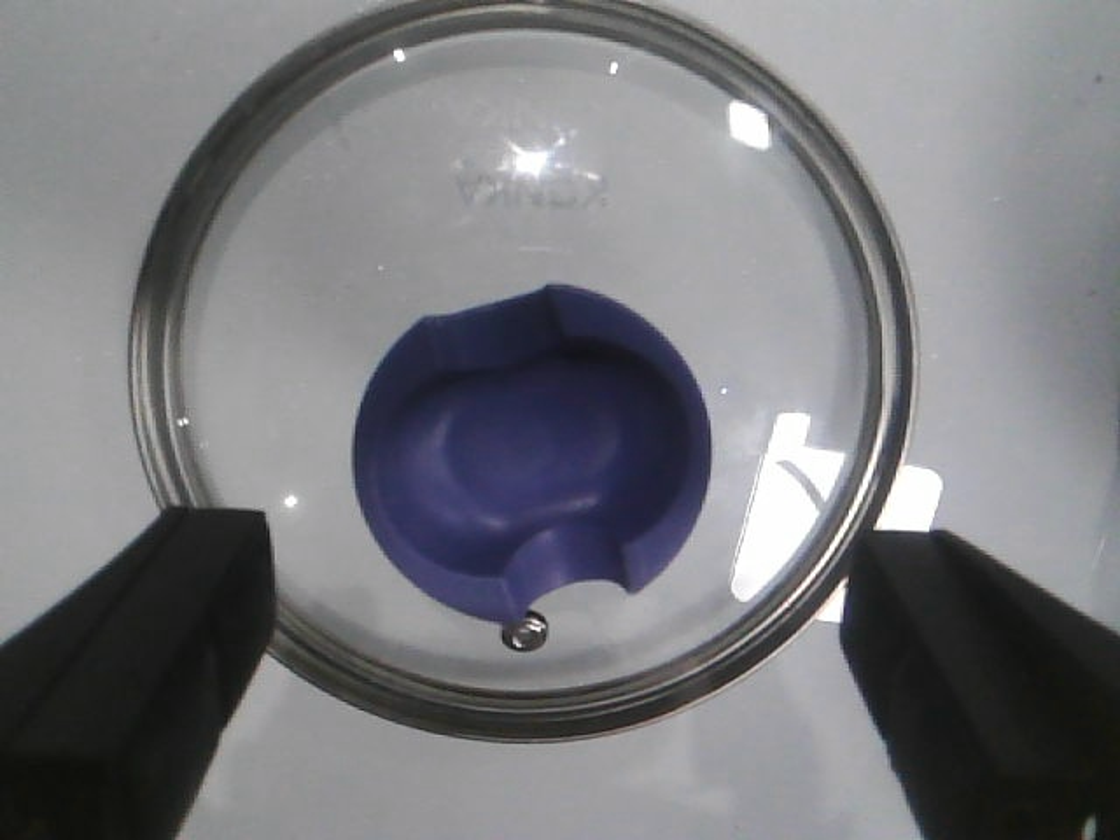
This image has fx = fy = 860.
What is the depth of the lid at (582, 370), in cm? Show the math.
Real size ≈ 17.3 cm
Opposite edges: (132, 370), (910, 370)
Size in pixels = 910 − 132 = 778 px
Distance from the camera = focal length × real size / size in pixels = 860 × 17.3 / 778 = 19.1 cm
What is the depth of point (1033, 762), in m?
0.073
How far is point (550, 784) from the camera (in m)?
0.222
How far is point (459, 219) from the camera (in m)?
0.191
